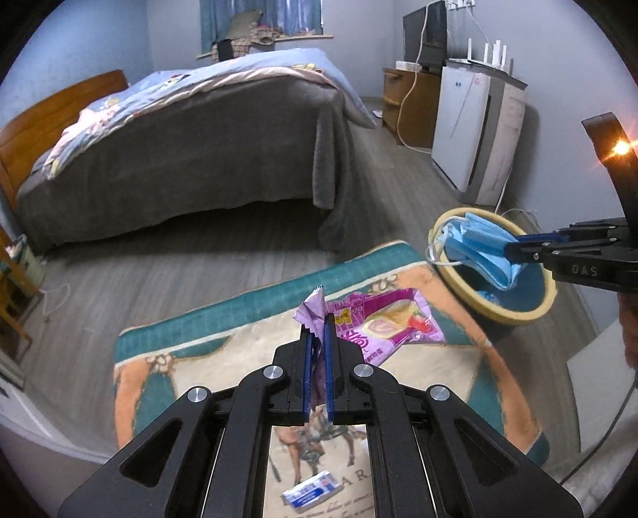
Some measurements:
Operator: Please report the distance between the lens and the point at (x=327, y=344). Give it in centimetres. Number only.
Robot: 9.6
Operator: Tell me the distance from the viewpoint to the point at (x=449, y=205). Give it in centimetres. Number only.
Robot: 89.0
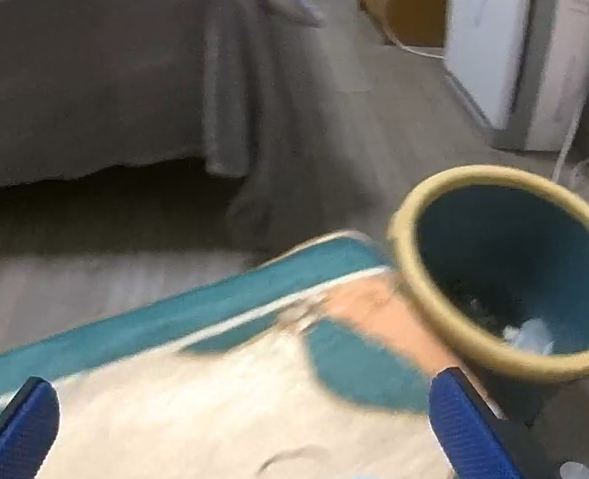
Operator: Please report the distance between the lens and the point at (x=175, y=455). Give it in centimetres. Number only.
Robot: 29.8
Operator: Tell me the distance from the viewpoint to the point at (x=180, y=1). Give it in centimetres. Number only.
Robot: 55.1
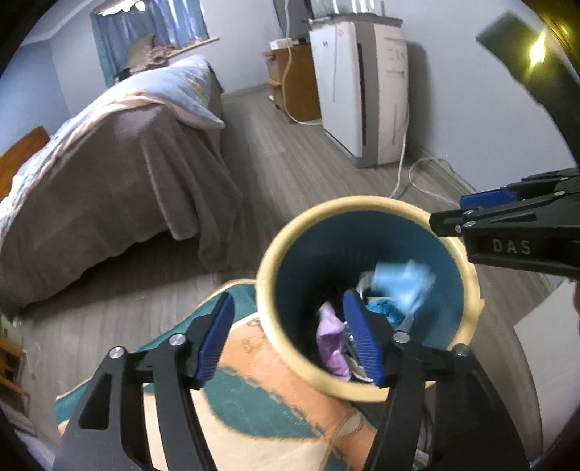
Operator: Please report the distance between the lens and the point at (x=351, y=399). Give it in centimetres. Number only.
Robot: 14.7
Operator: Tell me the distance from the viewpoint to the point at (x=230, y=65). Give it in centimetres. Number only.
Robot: 205.5
